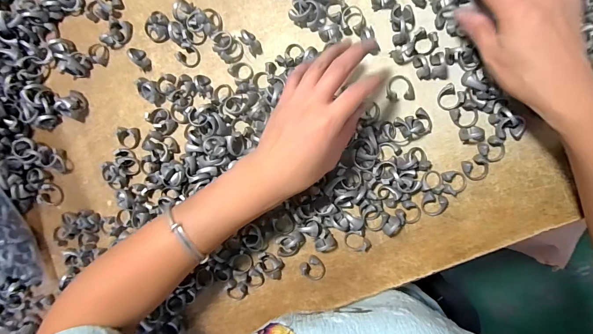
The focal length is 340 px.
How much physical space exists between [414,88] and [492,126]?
3.33 inches

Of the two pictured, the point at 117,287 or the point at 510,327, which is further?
the point at 510,327

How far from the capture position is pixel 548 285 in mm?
981

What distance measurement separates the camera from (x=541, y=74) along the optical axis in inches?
10.04

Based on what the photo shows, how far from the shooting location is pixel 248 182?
29.2 centimetres

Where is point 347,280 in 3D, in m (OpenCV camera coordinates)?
(0.056, 0.123, 0.368)

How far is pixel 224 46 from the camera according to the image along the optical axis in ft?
1.178

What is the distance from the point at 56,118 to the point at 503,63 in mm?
467

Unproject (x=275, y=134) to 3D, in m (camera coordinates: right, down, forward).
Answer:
(-0.018, -0.028, 0.289)

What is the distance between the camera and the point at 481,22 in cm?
28.5

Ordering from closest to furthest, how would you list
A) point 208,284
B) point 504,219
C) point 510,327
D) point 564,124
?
point 564,124, point 504,219, point 208,284, point 510,327

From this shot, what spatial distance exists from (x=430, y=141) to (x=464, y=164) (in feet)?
0.131

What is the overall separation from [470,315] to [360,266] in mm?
263

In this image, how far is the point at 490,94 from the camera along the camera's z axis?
32.4 cm

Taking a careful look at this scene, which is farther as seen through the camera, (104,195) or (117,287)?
(104,195)

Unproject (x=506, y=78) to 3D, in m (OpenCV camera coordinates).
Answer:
(0.169, -0.071, 0.272)

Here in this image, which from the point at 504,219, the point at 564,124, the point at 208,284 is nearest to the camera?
the point at 564,124

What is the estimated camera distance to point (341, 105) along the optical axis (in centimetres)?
26.7

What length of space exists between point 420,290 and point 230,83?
398 millimetres

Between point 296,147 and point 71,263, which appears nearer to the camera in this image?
point 296,147

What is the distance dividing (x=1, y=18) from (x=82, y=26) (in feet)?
0.258

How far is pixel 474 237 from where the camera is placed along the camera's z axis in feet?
1.134

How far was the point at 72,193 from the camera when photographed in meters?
0.408
